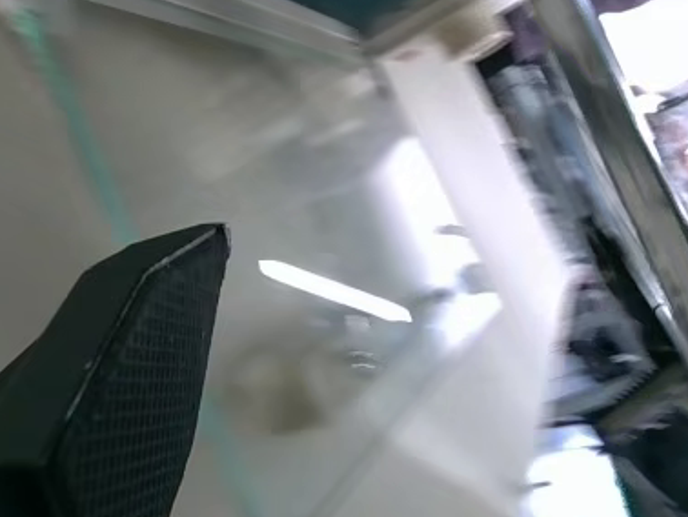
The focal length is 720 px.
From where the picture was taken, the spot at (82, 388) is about seven centimetres away.
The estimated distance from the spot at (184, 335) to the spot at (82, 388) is two centimetres.
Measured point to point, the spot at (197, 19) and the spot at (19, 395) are twenty-one centimetres apart.
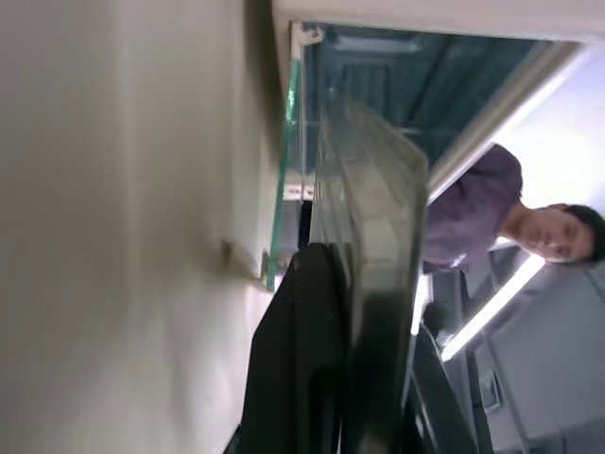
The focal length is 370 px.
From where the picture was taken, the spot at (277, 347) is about six centimetres away.
